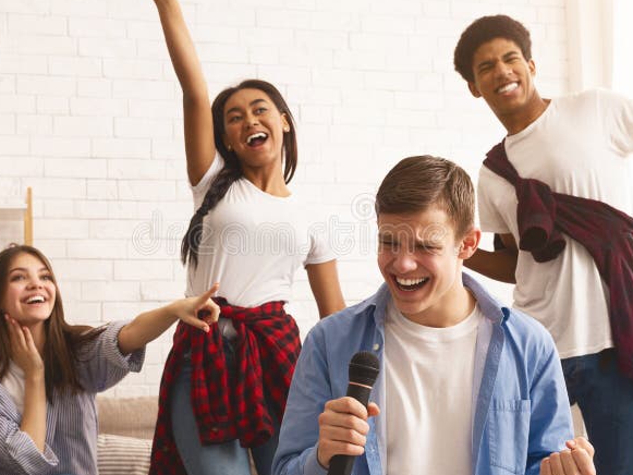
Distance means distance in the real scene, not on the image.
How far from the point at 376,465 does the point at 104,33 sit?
288 cm

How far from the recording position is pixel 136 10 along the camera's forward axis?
399 cm

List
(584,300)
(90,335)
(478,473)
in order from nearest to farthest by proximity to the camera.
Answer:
(478,473) < (584,300) < (90,335)

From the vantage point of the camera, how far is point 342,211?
13.7 ft

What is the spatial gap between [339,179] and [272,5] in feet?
2.74

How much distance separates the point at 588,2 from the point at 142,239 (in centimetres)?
238

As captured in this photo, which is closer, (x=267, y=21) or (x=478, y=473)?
(x=478, y=473)

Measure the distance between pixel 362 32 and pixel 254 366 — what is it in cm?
250

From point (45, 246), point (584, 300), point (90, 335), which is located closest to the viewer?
point (584, 300)

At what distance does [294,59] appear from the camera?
13.7 ft

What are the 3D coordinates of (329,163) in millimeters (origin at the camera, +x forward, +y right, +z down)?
(4181, 59, -333)

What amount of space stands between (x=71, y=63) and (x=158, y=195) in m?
0.67

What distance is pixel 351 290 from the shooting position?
13.7 ft

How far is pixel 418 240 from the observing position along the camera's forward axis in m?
1.64

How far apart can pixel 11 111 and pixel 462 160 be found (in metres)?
2.03

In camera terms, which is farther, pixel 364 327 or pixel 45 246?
pixel 45 246

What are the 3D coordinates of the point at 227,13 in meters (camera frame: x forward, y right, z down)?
(4.10, -0.40, -1.00)

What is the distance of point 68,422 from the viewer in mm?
2545

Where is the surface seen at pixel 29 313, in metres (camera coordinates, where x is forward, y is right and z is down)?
(2.54, -0.79, 0.21)

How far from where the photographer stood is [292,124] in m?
2.42

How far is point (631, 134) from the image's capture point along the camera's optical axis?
2324mm

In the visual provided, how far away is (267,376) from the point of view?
2160 mm

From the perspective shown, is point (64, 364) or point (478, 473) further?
point (64, 364)
